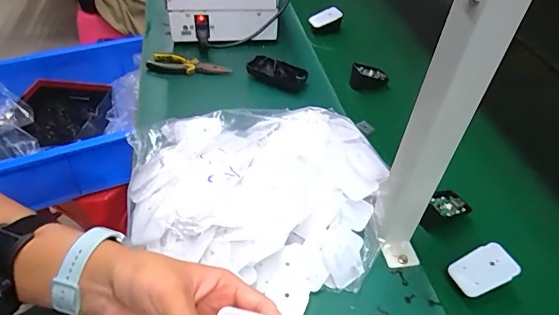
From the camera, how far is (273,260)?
0.459 m

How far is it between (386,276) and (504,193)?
23.8 cm

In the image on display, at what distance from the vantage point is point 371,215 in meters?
0.492

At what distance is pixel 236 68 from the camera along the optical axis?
0.770m

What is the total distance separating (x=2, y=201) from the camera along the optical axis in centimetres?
37.4

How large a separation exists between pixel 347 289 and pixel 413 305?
2.91 inches

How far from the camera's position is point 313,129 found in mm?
567

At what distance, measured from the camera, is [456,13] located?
0.324 m

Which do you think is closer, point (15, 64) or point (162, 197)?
point (162, 197)

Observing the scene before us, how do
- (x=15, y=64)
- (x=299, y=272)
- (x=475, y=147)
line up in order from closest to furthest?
(x=299, y=272) → (x=475, y=147) → (x=15, y=64)

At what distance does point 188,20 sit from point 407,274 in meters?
0.619

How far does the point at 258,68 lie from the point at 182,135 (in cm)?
23.3

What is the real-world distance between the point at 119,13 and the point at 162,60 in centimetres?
81.2

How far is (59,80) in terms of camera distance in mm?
1054

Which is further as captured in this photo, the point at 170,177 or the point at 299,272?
the point at 170,177

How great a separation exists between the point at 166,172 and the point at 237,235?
0.488ft

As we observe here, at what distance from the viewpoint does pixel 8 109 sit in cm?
92.0

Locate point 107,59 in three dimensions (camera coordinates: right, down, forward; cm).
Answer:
(-45.9, -26.3, 108.6)

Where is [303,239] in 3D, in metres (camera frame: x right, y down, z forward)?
(0.028, 0.098, 0.484)

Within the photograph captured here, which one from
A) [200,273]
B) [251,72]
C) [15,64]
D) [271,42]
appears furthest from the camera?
[15,64]

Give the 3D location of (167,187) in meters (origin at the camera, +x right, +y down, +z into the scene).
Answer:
(-0.142, 0.038, 0.511)

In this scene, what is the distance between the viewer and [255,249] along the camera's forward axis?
451 millimetres

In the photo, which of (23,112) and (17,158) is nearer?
(17,158)
